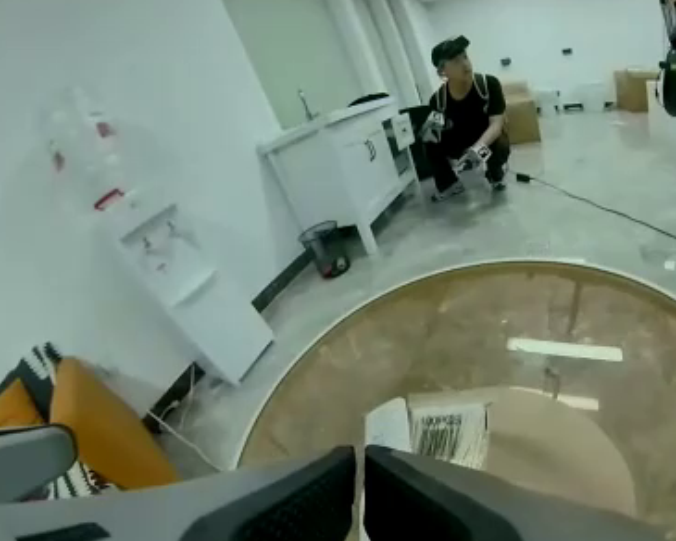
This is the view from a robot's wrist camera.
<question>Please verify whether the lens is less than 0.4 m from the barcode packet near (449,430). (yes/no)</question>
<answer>Yes.</answer>
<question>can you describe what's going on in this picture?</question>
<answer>a gripper is reaching over a round see-through tabletop with a small printed packet on it. behind it, someone in dark clothes and a cap is crouching on a shiny floor next to a white cabinet. there's also a white water dispenser by the wall and some cardboard boxes in the back.</answer>
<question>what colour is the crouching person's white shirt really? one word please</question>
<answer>black</answer>
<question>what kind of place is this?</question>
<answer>a white-walled indoor room</answer>
